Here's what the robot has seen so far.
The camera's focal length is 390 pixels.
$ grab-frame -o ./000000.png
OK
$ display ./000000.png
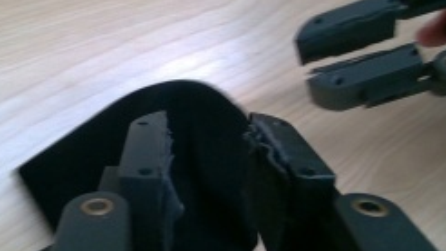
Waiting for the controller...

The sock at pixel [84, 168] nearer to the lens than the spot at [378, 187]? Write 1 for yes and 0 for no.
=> 1
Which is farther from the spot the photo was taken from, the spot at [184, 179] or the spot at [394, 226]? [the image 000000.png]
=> The spot at [184, 179].
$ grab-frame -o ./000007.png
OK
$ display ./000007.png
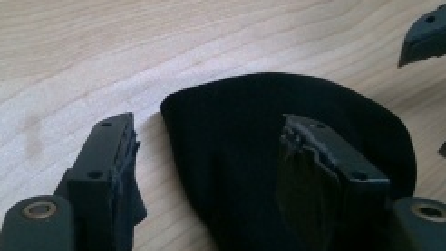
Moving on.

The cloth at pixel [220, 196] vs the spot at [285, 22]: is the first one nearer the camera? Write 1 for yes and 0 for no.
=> 1
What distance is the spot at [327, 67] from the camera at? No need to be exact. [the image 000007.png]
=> 21 cm.
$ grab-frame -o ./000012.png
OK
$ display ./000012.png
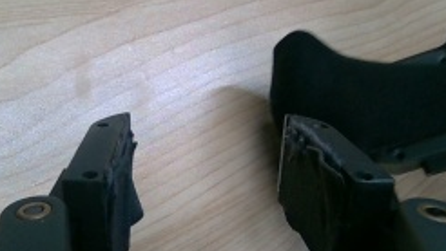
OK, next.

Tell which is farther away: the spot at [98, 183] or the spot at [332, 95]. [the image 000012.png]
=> The spot at [332, 95].
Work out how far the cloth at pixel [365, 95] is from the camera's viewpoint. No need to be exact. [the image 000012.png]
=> 15 cm.
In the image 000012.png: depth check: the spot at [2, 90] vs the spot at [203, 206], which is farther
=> The spot at [203, 206].
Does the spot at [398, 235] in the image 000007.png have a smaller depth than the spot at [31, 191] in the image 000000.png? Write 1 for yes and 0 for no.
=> 1
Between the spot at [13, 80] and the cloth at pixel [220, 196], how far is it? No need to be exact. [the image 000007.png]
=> 9 cm.
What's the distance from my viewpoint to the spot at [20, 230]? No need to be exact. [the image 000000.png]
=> 14 cm.
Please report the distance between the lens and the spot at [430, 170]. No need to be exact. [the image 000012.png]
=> 15 cm.
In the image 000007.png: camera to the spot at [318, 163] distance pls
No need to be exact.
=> 9 cm.
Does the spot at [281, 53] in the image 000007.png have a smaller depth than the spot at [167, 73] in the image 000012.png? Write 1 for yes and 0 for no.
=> 0
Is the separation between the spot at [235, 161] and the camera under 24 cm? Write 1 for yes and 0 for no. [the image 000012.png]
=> 1
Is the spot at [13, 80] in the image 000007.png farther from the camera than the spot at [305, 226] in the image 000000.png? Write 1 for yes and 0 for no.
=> 1
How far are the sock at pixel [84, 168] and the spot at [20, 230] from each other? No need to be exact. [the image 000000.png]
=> 3 cm.
